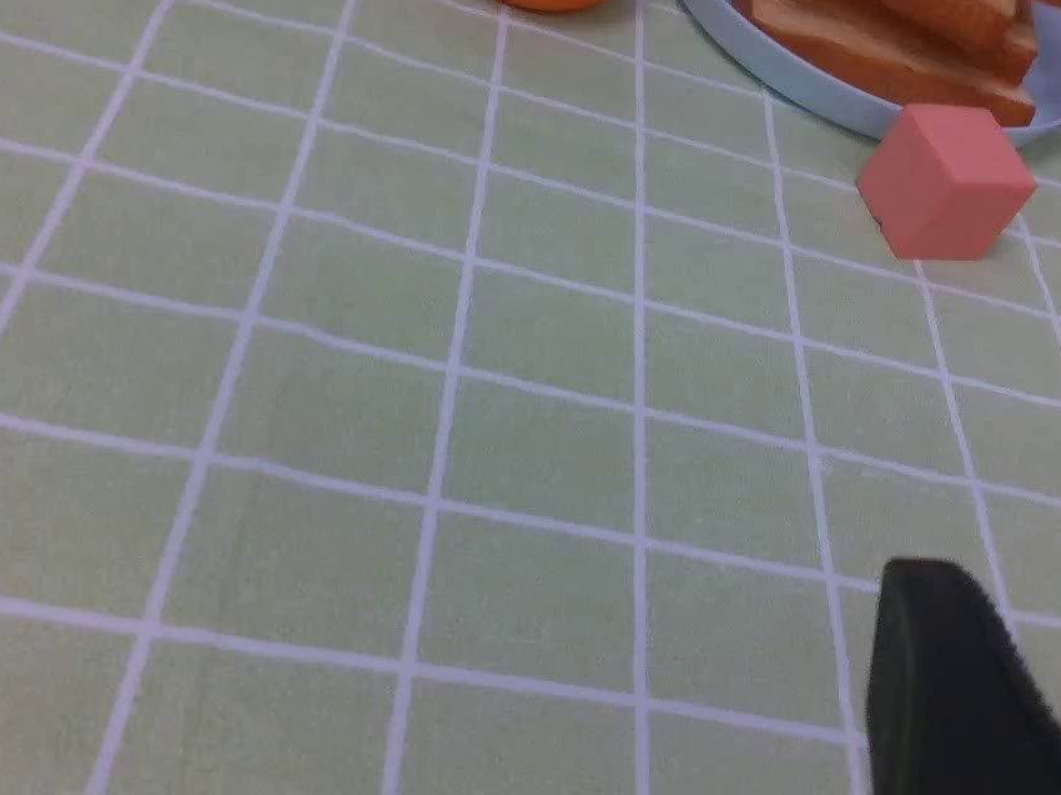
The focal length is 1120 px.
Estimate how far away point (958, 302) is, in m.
0.352
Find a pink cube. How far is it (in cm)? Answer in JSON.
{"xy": [944, 179], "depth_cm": 33.9}
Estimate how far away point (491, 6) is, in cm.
37.4
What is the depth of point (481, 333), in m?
0.277
